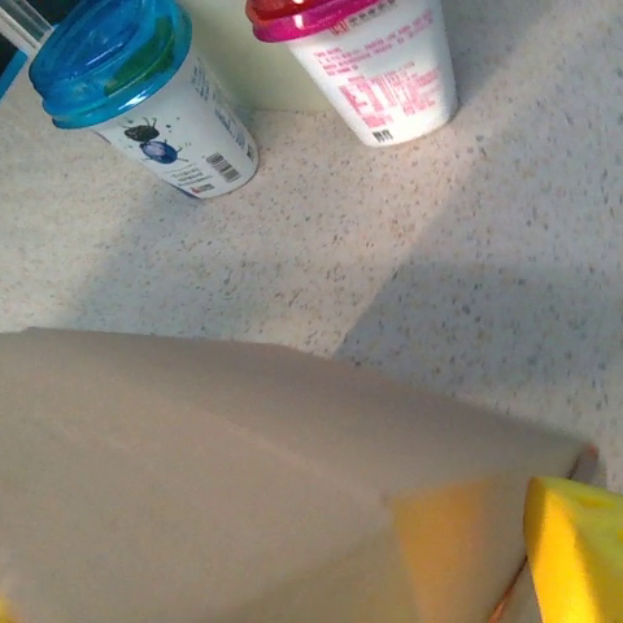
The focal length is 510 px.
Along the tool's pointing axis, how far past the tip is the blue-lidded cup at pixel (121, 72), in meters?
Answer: approximately 0.22 meters
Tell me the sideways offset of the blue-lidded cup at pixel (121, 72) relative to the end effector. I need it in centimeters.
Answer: left by 14 centimeters
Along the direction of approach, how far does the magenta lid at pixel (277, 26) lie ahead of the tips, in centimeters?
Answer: approximately 19 centimeters
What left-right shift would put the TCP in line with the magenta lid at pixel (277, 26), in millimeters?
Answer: left by 49 millimeters
